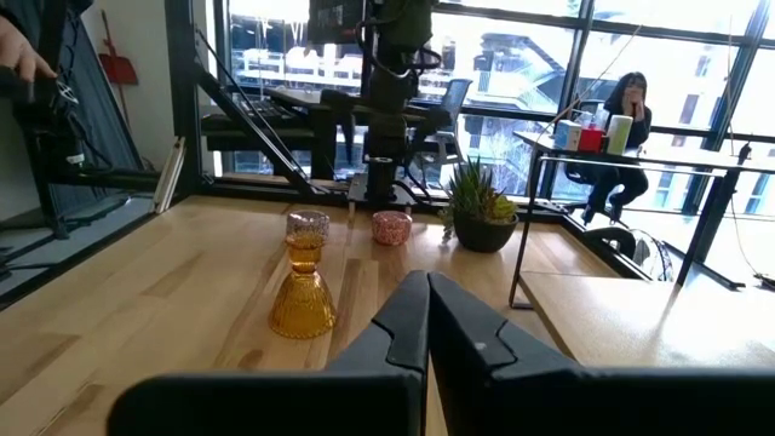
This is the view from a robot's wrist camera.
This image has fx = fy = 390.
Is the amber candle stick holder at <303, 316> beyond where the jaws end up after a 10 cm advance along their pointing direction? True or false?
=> true
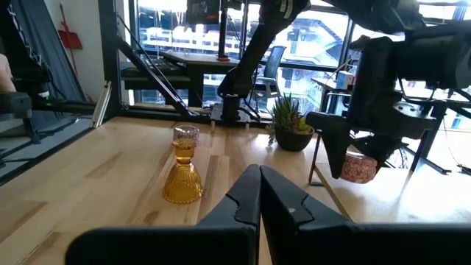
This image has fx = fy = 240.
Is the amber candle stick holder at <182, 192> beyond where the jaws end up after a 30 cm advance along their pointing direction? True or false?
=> false
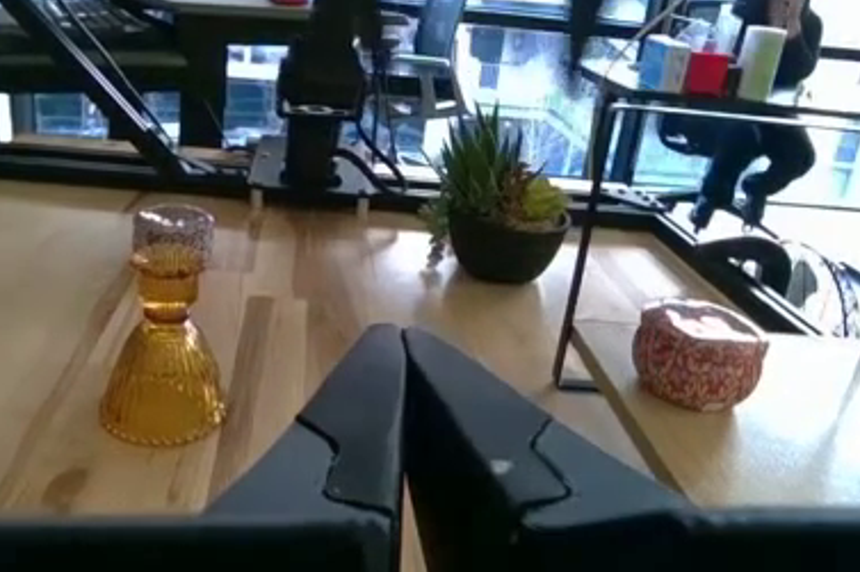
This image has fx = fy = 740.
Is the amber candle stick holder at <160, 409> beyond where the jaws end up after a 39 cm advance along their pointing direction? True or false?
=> false
